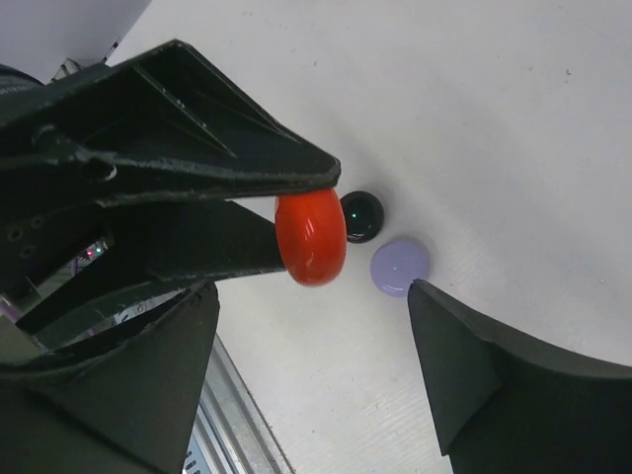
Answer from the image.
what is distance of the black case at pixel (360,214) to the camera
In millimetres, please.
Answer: around 346 millimetres
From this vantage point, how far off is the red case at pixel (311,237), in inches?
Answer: around 5.6 inches
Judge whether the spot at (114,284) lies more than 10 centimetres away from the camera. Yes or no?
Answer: yes
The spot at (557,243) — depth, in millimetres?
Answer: around 297 millimetres
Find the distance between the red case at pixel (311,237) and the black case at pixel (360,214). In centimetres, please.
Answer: around 20.8 centimetres
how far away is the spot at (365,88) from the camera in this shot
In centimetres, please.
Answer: around 38.2 centimetres
